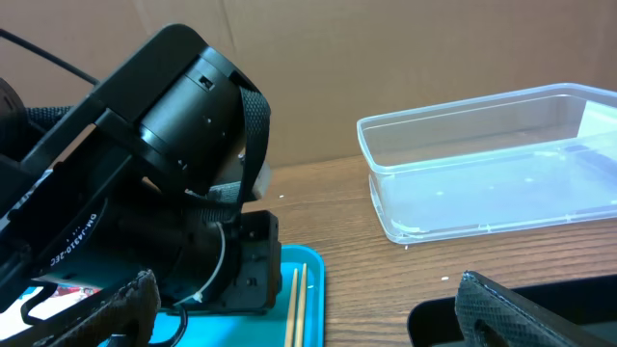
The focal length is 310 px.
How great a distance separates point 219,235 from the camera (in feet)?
0.644

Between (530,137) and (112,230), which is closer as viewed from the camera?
(112,230)

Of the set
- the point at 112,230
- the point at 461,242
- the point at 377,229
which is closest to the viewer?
the point at 112,230

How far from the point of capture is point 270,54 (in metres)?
0.553

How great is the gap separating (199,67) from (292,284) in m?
0.267

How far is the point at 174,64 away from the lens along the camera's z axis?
0.136 metres

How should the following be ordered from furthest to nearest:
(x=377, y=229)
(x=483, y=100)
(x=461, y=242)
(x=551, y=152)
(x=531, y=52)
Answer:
(x=531, y=52)
(x=483, y=100)
(x=377, y=229)
(x=461, y=242)
(x=551, y=152)

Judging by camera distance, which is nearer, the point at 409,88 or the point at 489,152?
the point at 489,152

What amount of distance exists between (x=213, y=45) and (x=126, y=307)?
1.814 feet

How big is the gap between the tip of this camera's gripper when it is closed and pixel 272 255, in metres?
0.119

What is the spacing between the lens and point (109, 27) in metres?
0.548

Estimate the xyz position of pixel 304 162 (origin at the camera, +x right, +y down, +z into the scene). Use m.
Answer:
(-0.003, -0.020, 0.649)

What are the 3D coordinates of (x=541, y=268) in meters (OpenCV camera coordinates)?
(0.231, 0.094, 0.304)

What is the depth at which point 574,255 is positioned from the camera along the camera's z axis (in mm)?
308

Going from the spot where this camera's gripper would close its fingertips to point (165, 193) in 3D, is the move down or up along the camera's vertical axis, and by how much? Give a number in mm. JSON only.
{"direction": "up", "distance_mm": 24}

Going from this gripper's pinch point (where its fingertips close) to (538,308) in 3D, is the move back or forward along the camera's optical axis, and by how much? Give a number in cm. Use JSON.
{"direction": "back", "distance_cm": 2.7}

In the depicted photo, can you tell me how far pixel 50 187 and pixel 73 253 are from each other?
0.029 metres

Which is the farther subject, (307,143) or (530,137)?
(307,143)

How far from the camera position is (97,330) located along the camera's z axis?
69 millimetres

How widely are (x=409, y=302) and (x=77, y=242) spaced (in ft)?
0.911

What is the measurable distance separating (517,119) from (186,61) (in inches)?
19.91

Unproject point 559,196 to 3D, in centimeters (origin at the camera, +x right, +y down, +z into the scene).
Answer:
(28.0, 2.6, 34.2)

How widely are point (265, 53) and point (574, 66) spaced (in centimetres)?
53.3

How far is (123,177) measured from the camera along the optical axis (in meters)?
0.133

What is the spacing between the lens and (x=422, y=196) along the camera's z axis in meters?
0.337

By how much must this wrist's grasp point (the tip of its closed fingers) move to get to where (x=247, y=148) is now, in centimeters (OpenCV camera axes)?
(-2.9, -4.7, 6.2)

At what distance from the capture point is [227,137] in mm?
148
